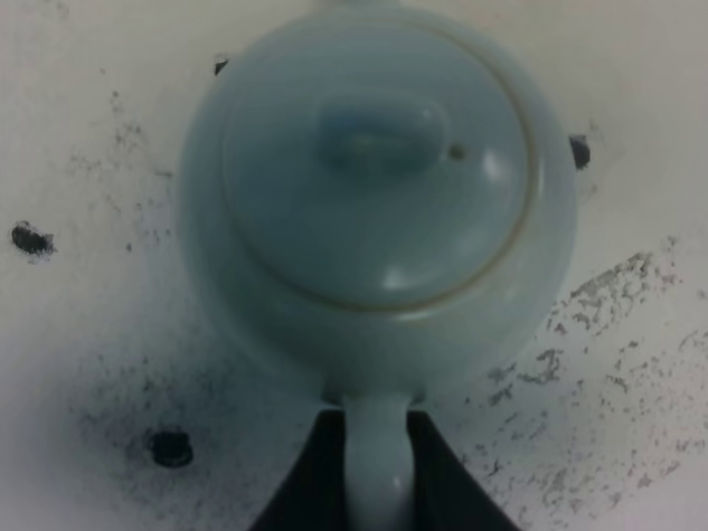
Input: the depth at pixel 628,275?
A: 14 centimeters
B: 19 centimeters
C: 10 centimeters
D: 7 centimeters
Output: B
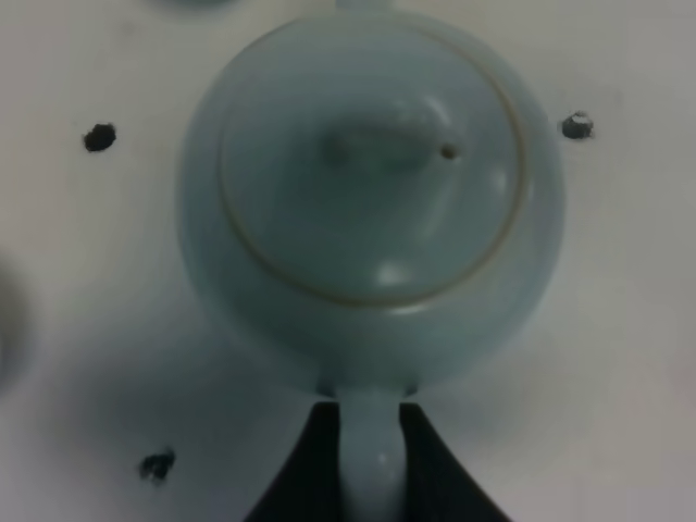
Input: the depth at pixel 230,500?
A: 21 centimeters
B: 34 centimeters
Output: A
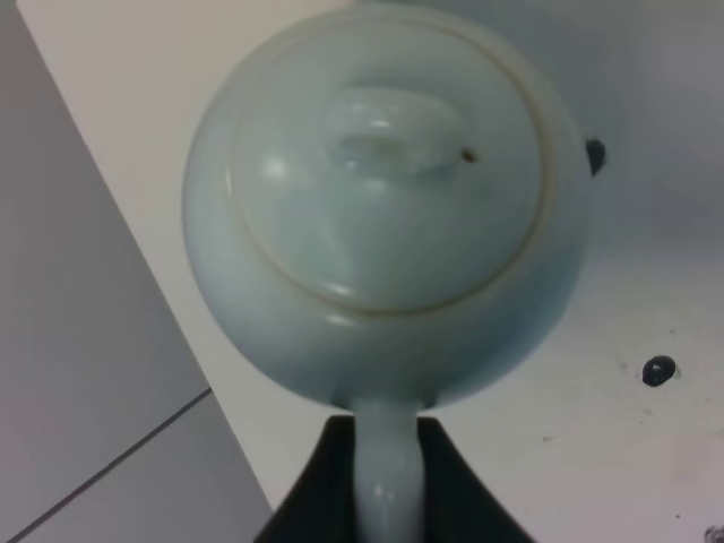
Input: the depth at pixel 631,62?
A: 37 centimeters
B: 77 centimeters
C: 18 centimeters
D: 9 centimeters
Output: C
